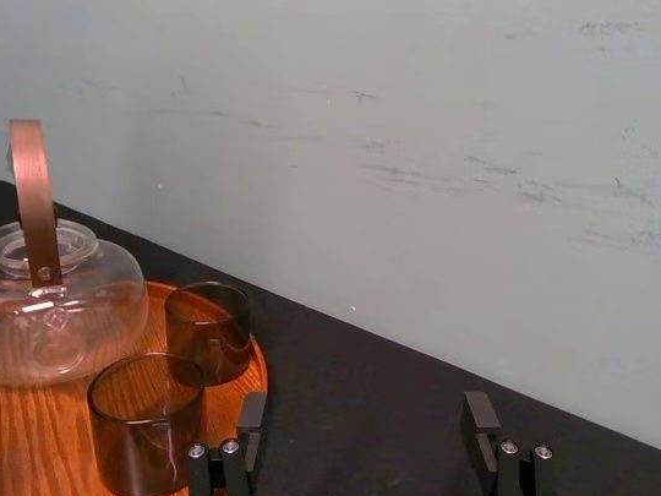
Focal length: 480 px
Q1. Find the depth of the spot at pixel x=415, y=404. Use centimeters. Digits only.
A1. 38.1

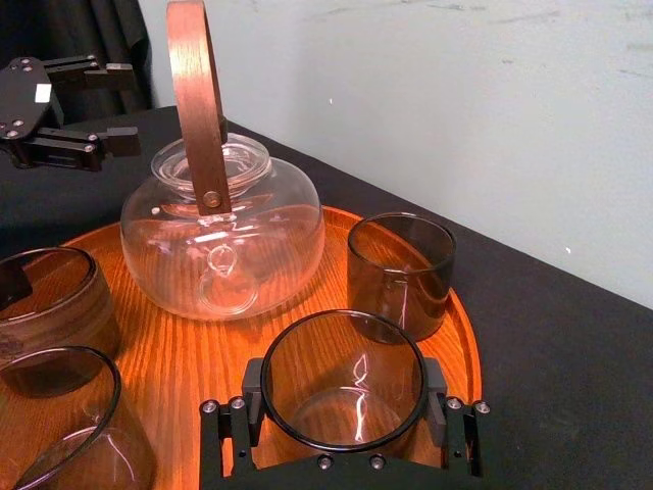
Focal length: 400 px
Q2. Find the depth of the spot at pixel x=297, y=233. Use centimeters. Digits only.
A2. 26.7

